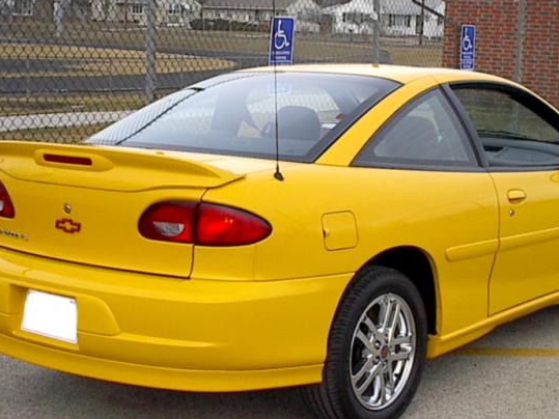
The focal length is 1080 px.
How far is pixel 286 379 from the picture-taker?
3995 millimetres

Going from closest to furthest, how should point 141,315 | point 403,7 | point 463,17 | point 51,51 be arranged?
point 141,315 → point 51,51 → point 403,7 → point 463,17

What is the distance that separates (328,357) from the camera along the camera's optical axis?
409 cm

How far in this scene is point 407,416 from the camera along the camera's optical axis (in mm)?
4561

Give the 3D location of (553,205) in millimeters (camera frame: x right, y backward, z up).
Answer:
(1352, -5274, 18)

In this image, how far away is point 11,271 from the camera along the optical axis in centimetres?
423

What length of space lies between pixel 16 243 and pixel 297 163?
46.0 inches

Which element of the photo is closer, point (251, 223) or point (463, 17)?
point (251, 223)

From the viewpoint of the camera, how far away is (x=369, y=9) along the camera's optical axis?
969cm

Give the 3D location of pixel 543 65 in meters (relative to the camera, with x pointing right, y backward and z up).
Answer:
(5.34, -21.52, 2.90)

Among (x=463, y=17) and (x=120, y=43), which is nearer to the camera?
(x=120, y=43)

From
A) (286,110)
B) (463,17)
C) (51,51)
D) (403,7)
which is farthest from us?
(463,17)

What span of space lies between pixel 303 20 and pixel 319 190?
496cm

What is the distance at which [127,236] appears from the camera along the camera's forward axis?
13.0 ft

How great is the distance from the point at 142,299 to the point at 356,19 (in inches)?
248

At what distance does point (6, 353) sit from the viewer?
170 inches

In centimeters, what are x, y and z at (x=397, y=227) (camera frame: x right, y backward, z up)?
(47, -431, -7)

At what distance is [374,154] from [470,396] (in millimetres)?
1210

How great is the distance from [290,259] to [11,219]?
3.98 ft

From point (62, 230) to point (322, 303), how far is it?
1031mm

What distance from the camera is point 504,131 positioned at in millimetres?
5924

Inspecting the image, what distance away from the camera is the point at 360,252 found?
414 centimetres

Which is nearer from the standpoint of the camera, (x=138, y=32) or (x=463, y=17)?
(x=138, y=32)
